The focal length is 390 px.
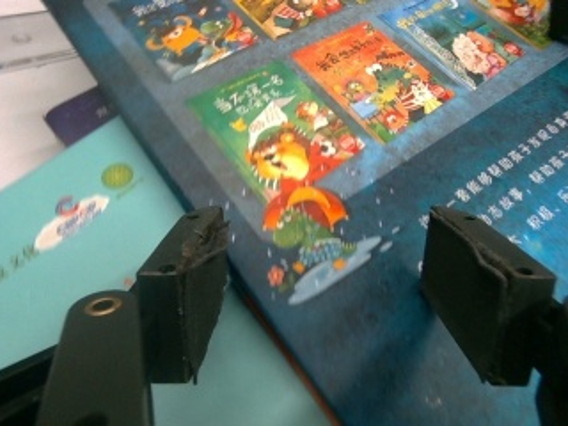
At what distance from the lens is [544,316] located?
0.06 m

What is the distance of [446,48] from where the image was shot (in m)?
0.14

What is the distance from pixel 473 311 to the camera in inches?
2.66

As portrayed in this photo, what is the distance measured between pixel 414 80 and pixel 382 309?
0.263ft

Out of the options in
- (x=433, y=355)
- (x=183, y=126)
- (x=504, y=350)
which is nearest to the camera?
(x=504, y=350)

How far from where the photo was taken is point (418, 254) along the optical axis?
0.10 metres

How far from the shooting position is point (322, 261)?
0.10 metres

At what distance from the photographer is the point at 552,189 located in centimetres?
11.1

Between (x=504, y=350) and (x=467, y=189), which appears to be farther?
(x=467, y=189)

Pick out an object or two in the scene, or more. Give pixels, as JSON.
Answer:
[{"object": "teal booklet", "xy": [27, 267]}]

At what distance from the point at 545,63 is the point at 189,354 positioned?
0.15 meters

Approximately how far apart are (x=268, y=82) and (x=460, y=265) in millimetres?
87

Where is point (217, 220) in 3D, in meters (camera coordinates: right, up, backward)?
(-0.015, -0.002, -0.086)

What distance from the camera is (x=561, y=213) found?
4.21 inches

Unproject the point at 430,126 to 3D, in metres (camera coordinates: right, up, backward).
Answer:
(0.046, 0.027, -0.121)

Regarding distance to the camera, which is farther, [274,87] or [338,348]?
[274,87]

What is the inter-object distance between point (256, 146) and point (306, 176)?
0.060 ft

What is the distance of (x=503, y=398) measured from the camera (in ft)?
0.26
